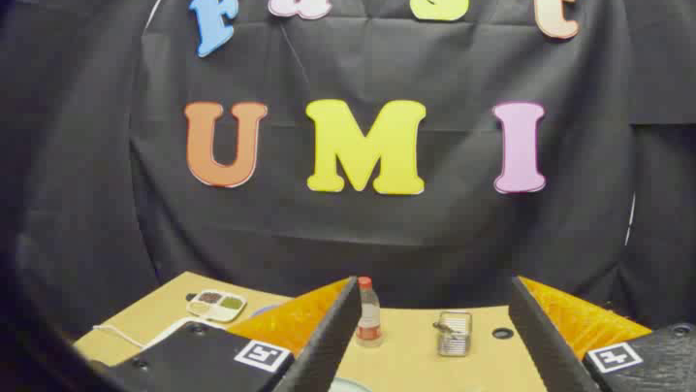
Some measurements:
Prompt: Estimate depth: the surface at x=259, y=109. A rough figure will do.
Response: 37 inches

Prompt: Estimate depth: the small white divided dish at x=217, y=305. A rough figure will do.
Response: 32 inches

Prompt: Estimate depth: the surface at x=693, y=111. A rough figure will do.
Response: 15 inches

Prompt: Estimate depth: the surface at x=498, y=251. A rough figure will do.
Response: 35 inches

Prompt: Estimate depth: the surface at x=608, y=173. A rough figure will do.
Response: 28 inches

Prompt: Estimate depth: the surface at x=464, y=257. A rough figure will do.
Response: 36 inches

